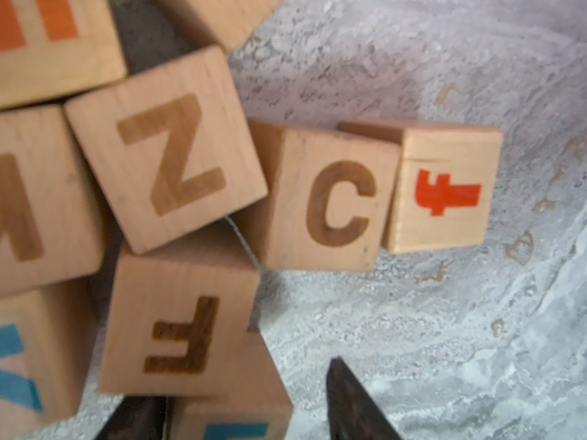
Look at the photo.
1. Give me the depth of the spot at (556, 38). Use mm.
127 millimetres
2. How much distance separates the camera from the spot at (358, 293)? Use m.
0.128 metres
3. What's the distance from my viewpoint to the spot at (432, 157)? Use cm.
8.3 centimetres
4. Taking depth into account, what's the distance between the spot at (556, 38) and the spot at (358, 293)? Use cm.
11.0 centimetres
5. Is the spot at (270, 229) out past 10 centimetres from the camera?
No
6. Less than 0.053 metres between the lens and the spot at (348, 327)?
No
